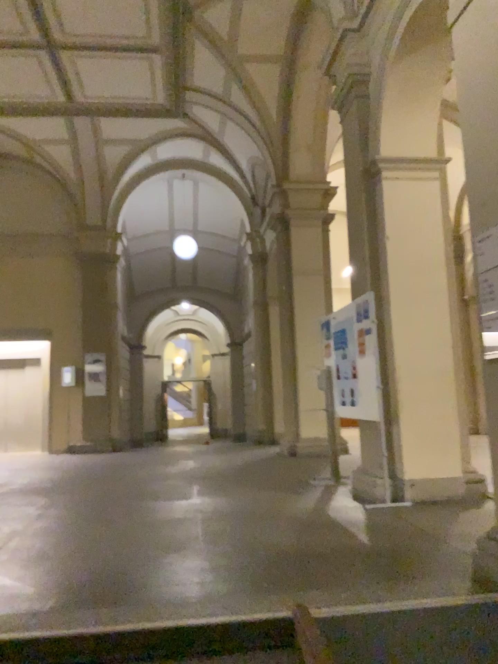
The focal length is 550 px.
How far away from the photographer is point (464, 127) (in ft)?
9.99

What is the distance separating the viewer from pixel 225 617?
2545 mm

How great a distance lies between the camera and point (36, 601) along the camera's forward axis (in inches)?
113

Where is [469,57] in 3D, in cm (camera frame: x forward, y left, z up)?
(296, -118, 143)

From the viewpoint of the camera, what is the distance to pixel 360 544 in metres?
3.60

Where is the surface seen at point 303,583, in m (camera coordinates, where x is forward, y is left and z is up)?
(2.90, -0.29, -1.35)

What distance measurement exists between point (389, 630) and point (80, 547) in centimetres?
228

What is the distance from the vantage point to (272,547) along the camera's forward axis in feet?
11.9

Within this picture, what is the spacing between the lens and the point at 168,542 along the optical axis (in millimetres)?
3846

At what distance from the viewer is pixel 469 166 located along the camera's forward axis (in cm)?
308

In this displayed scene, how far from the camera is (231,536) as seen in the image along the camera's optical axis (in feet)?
12.9

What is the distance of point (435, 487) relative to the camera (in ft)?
16.0

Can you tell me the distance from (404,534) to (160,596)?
180 centimetres

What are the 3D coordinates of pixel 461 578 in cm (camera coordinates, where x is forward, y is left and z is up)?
(289, -111, -132)
